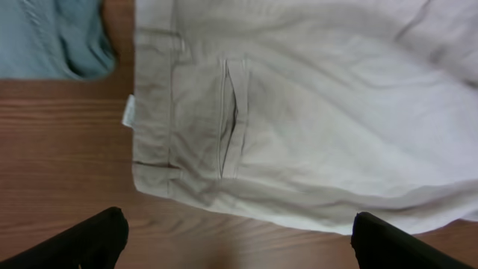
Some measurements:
Centering the claw on the pale-blue garment at (55,47) means moving it 6.1 inches to the left and 2.0 inches up.
Measured sideways from the fingers, the position of the small white label at (128,116) is 4.9 inches to the left.
In the pointing direction, the distance still to close between the jaws and the pale-blue garment at (55,47) is 5.6 inches.
